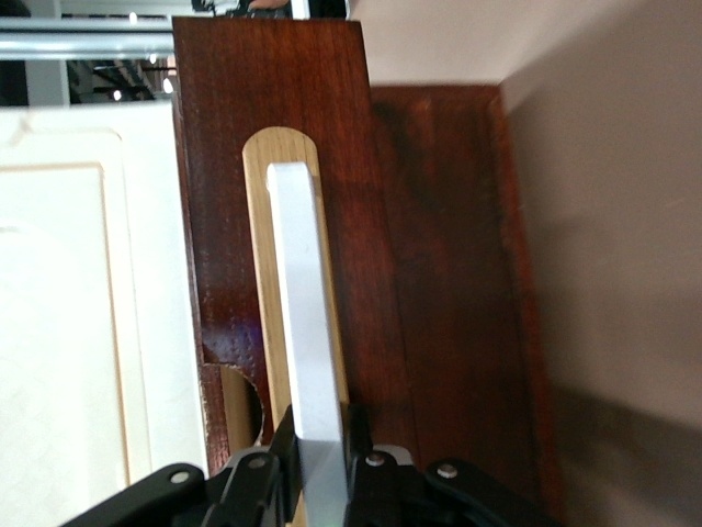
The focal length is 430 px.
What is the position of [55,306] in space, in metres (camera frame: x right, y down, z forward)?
(-0.159, 0.020, 0.225)

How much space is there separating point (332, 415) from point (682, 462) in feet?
0.487

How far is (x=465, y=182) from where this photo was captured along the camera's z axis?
0.258m

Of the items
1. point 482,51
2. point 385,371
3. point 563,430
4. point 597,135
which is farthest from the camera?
point 482,51

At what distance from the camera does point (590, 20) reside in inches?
7.38

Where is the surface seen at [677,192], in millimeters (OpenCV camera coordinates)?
(121, -29, 158)

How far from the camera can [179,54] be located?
0.164 metres

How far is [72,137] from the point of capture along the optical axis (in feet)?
0.756

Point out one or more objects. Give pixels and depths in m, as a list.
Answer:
- pale wood strip [260,242]: 0.156 m
- white bar handle [305,307]: 0.137 m

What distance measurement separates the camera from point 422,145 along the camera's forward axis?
0.839 ft

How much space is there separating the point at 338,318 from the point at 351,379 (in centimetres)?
2.4

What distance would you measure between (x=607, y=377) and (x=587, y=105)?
0.129 m

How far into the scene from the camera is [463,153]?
0.259 m

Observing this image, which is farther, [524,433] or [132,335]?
[524,433]

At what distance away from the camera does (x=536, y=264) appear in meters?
0.252

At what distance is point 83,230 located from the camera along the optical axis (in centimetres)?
22.9

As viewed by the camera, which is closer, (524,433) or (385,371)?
(385,371)

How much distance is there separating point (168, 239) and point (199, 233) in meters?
0.085
